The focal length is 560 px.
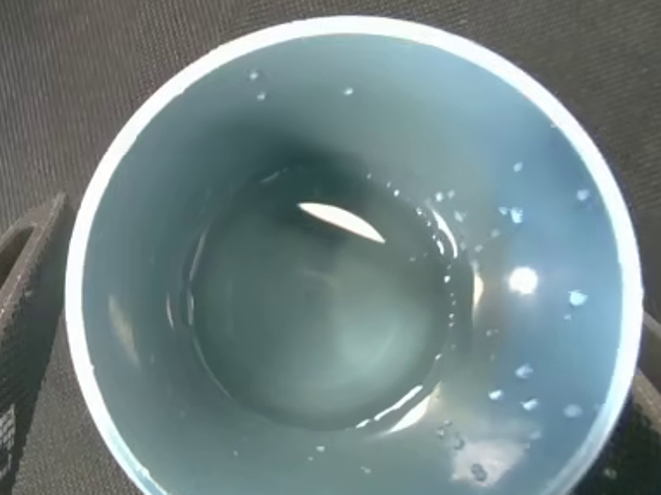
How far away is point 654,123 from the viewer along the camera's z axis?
0.616 ft

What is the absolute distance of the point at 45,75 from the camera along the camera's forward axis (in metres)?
0.17

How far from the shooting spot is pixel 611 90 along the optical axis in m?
0.19

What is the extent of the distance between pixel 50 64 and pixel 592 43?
173mm

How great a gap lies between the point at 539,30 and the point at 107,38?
0.14 meters

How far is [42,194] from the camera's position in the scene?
6.66 inches

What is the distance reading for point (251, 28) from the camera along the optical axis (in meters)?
0.18

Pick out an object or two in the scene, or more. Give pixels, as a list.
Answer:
- teal-green cup (351,280)

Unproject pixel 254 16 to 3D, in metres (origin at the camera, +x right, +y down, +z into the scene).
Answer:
(-0.025, -0.075, 0.181)

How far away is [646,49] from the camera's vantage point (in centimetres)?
19.0

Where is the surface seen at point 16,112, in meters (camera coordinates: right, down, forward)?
(-0.103, -0.045, 0.171)

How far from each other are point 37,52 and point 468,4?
0.463 feet

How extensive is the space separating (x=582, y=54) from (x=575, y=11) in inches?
0.56

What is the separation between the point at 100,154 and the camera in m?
0.17

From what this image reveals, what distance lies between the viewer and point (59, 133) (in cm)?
17.1
